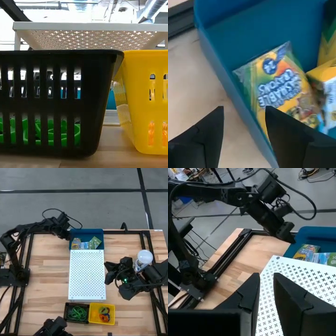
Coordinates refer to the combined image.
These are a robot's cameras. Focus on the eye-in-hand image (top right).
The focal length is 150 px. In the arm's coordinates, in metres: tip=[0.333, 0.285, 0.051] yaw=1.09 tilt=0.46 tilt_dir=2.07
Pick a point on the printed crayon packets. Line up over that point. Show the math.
Printed crayon packets: pixel (280, 89)
Where the gripper would land: (226, 104)
Offset right in the image ~ 0.044 m
Offset up in the image ~ 0.017 m
Image right, in the arm's axes = (cos(yaw), sin(yaw)) = (cos(1.09), sin(1.09)) = (0.462, 0.887)
Image up, in the arm's axes = (-sin(yaw), cos(yaw)) = (-0.887, 0.462)
Move = offset right * image right + offset up * image up = 0.044 * (0.462, 0.887) + 0.017 * (-0.887, 0.462) = (0.005, 0.047) m
Target = tip + move = (0.333, 0.285) + (0.005, 0.047) = (0.338, 0.332) m
Length of the move = sqrt(0.005**2 + 0.047**2) = 0.047 m
Lined up to begin with (within 0.02 m)? 0.047 >= 0.02, so no
